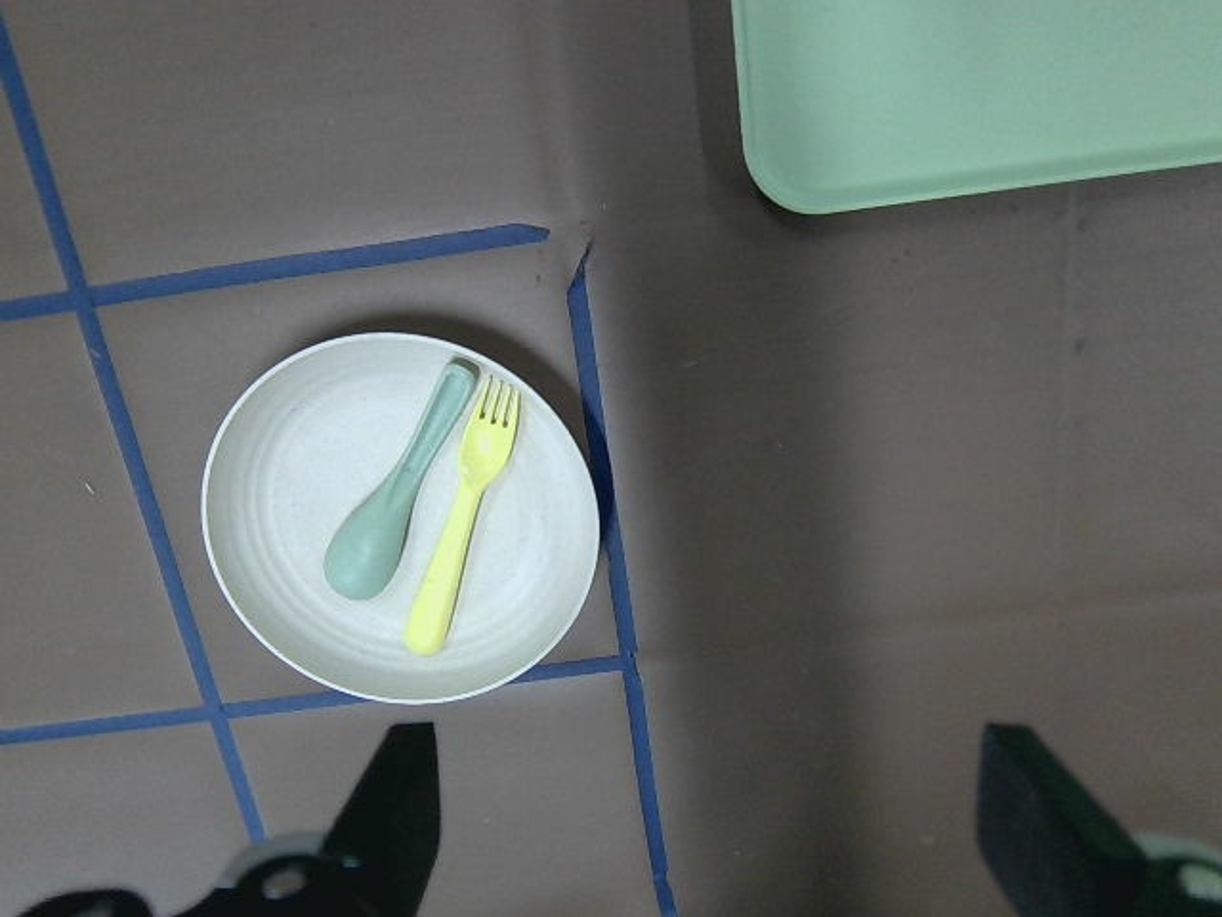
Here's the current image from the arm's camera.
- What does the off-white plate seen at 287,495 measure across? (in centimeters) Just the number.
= 20.8
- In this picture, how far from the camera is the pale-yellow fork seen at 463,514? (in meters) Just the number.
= 0.462
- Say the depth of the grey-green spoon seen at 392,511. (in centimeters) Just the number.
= 46.6
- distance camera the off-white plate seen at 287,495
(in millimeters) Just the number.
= 465
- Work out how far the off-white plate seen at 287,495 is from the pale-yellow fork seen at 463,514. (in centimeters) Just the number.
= 9.4
